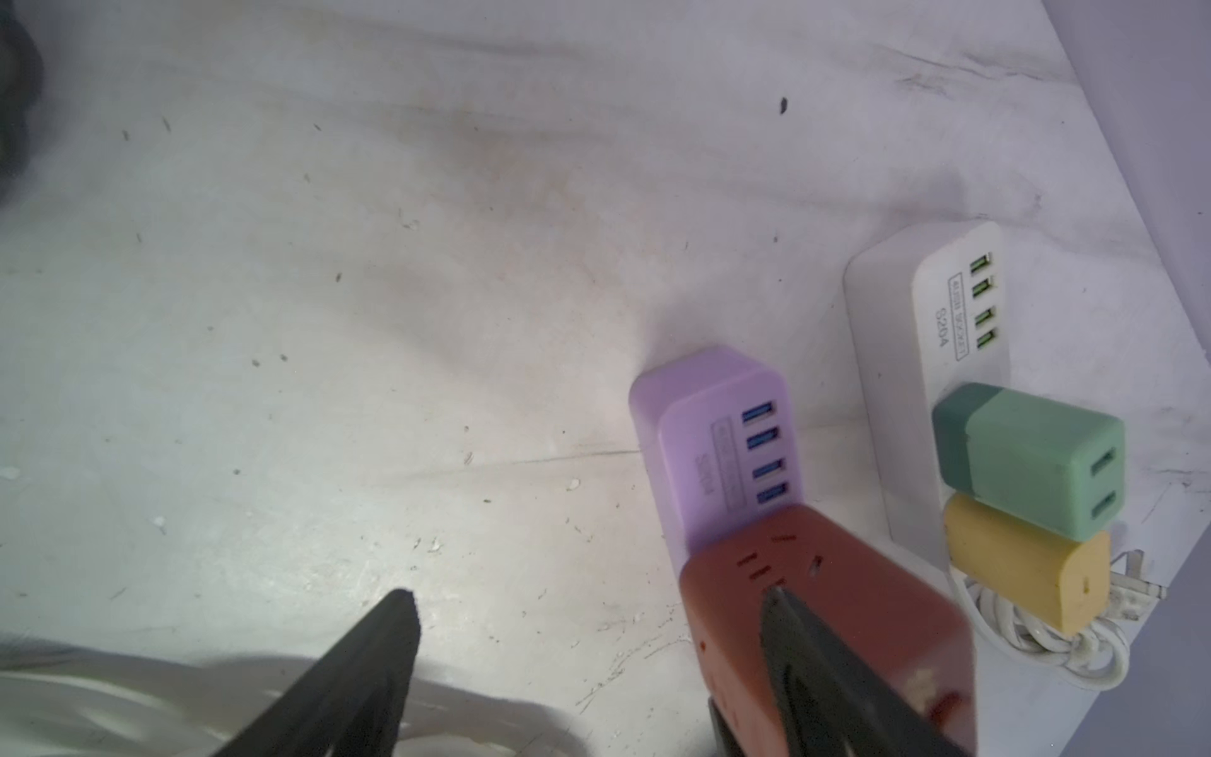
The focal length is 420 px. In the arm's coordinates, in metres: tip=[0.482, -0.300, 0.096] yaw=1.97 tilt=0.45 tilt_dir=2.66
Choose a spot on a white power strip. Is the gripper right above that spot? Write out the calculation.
White power strip: at (884, 366)
Going straight down, the gripper lands at: (533, 481)
Offset right in the image ~ 0.157 m
Offset up in the image ~ 0.033 m
Image right, in the arm's axes = (cos(yaw), sin(yaw)) = (cos(1.97), sin(1.97)) = (-0.389, 0.921)
Image up, in the arm's axes = (-sin(yaw), cos(yaw)) = (-0.921, -0.389)
Move = offset right * image right + offset up * image up = 0.157 * (-0.389, 0.921) + 0.033 * (-0.921, -0.389) = (-0.091, 0.132) m
Target = tip + move = (0.482, -0.300) + (-0.091, 0.132) = (0.391, -0.168) m
Distance to move = sqrt((-0.091)**2 + 0.132**2) = 0.160 m
Lined up (within 0.02 m)? 0.160 >= 0.02, so no
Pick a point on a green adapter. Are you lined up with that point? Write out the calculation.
Green adapter: at (1029, 453)
Going straight down, the gripper lands at: (533, 481)
Offset right in the image ~ 0.172 m
Offset up in the image ~ 0.010 m
Image right, in the arm's axes = (cos(yaw), sin(yaw)) = (cos(1.97), sin(1.97)) = (-0.389, 0.921)
Image up, in the arm's axes = (-sin(yaw), cos(yaw)) = (-0.921, -0.389)
Move = offset right * image right + offset up * image up = 0.172 * (-0.389, 0.921) + 0.010 * (-0.921, -0.389) = (-0.076, 0.155) m
Target = tip + move = (0.482, -0.300) + (-0.076, 0.155) = (0.406, -0.145) m
Distance to move = sqrt((-0.076)**2 + 0.155**2) = 0.173 m
Lined up (within 0.02 m)? 0.173 >= 0.02, so no
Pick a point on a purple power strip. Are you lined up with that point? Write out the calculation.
Purple power strip: at (708, 432)
Going straight down, the gripper lands at: (533, 481)
Offset right in the image ~ 0.054 m
Offset up in the image ~ 0.022 m
Image right, in the arm's axes = (cos(yaw), sin(yaw)) = (cos(1.97), sin(1.97)) = (-0.389, 0.921)
Image up, in the arm's axes = (-sin(yaw), cos(yaw)) = (-0.921, -0.389)
Move = offset right * image right + offset up * image up = 0.054 * (-0.389, 0.921) + 0.022 * (-0.921, -0.389) = (-0.041, 0.041) m
Target = tip + move = (0.482, -0.300) + (-0.041, 0.041) = (0.441, -0.259) m
Distance to move = sqrt((-0.041)**2 + 0.041**2) = 0.058 m
Lined up (within 0.02 m)? 0.058 >= 0.02, so no
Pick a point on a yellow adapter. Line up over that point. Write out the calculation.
Yellow adapter: at (1022, 564)
Going straight down, the gripper lands at: (533, 481)
Offset right in the image ~ 0.190 m
Offset up in the image ~ -0.039 m
Image right, in the arm's axes = (cos(yaw), sin(yaw)) = (cos(1.97), sin(1.97)) = (-0.389, 0.921)
Image up, in the arm's axes = (-sin(yaw), cos(yaw)) = (-0.921, -0.389)
Move = offset right * image right + offset up * image up = 0.190 * (-0.389, 0.921) + (-0.039) * (-0.921, -0.389) = (-0.038, 0.190) m
Target = tip + move = (0.482, -0.300) + (-0.038, 0.190) = (0.444, -0.110) m
Distance to move = sqrt((-0.038)**2 + 0.190**2) = 0.194 m
Already lined up (within 0.02 m)? 0.194 >= 0.02, so no
